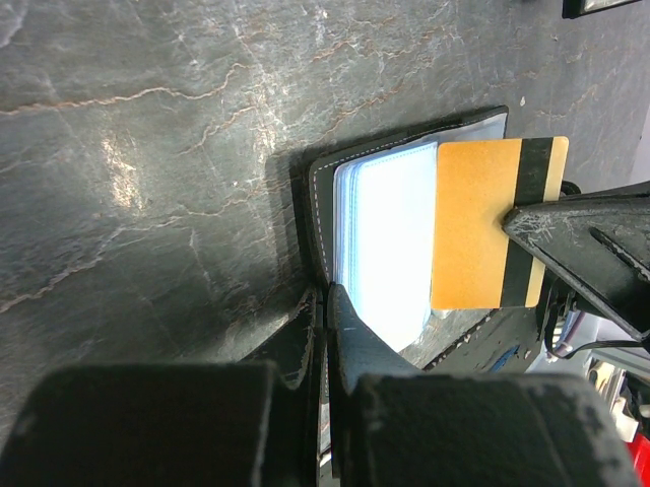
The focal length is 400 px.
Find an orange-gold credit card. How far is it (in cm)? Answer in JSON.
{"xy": [485, 178], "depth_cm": 17.5}
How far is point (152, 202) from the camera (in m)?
0.101
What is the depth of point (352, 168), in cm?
13.9
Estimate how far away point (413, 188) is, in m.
0.166
